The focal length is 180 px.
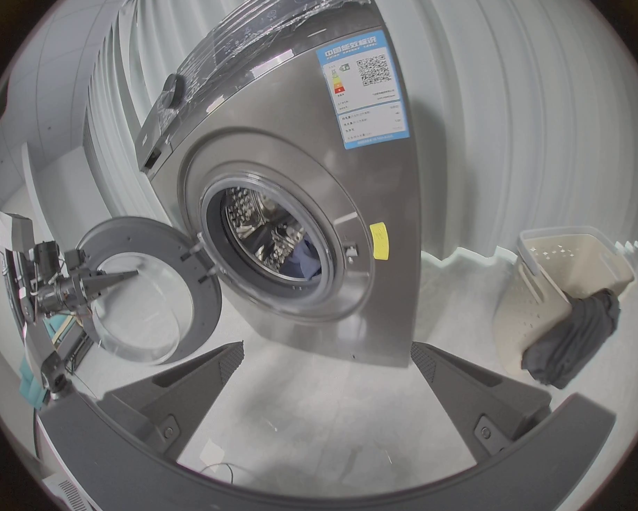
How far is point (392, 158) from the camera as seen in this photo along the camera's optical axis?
164 millimetres

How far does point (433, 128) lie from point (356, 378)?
2.931 feet

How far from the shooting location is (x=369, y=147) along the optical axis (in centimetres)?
16.6

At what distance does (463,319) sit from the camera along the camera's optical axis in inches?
20.56

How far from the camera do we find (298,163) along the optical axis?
21.2cm

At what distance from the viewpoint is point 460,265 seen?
71.7 cm

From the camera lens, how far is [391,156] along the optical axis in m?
0.16

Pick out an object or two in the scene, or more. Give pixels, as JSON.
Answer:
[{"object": "small white scrap", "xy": [210, 452]}, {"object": "thin dark cable", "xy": [230, 469]}]

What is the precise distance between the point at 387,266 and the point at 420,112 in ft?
2.09

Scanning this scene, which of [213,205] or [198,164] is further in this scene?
[213,205]

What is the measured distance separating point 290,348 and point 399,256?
0.62 metres

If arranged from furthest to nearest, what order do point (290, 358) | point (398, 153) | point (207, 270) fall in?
point (290, 358)
point (207, 270)
point (398, 153)

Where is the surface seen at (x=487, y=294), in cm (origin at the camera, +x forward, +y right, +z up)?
(54.8, 67.8, -15.9)

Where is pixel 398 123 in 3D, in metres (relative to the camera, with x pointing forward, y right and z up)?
(0.140, 0.076, 0.127)

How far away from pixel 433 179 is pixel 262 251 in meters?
0.72

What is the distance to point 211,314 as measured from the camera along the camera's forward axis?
474 mm

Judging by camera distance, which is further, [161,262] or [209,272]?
[209,272]

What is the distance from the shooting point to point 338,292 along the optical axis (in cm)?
34.4
